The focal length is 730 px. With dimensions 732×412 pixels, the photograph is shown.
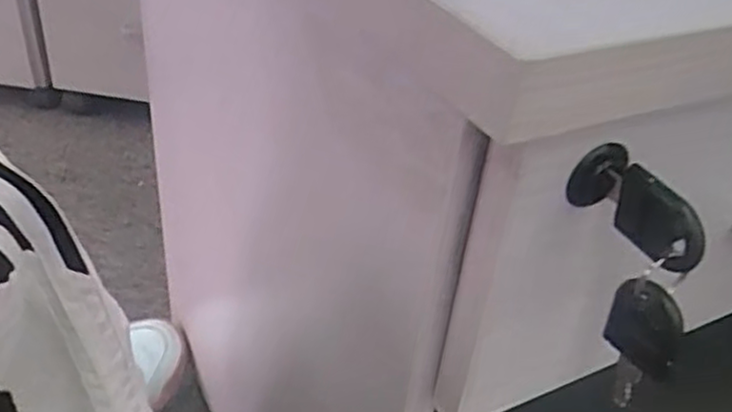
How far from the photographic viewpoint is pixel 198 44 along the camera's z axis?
19.46 inches

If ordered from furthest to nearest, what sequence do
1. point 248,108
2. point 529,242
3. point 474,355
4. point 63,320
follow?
point 248,108 > point 63,320 > point 474,355 > point 529,242

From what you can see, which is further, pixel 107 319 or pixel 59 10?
pixel 59 10

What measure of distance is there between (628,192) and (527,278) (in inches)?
1.84

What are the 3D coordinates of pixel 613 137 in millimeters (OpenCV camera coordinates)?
(72, -20, 214)

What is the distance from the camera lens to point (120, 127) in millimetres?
1099

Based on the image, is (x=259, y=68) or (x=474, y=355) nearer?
(x=474, y=355)

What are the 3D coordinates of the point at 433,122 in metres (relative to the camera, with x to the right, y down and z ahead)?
(0.021, -0.026, 0.228)

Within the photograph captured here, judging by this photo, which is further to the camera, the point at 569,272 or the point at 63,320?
the point at 63,320

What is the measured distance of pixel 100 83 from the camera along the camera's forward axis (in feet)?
3.490

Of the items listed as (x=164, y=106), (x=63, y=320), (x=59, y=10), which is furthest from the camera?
(x=59, y=10)

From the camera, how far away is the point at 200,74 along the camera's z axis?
0.518 metres

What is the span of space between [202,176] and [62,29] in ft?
2.022

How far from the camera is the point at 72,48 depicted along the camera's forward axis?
3.467ft

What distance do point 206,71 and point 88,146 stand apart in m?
0.632

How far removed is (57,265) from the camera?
36.0 cm

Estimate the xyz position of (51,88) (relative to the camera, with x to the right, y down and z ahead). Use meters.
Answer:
(-0.473, -0.177, 1.099)

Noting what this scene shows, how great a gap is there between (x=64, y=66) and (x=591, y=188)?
101.6 centimetres

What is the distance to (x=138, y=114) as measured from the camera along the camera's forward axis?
1070 millimetres

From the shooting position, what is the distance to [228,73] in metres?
0.470

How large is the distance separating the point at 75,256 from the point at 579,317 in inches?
9.58

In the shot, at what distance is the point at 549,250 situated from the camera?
0.238 m
